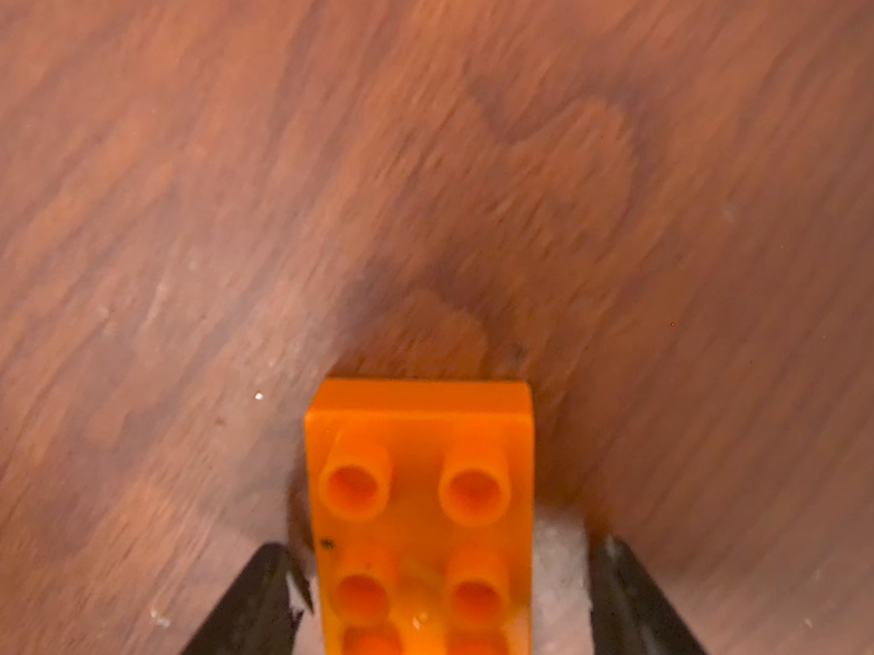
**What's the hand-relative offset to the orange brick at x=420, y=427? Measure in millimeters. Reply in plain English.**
The gripper-frame move from the fingertips to the orange brick at x=420, y=427 is 5 mm to the left, 32 mm up and 2 mm back.

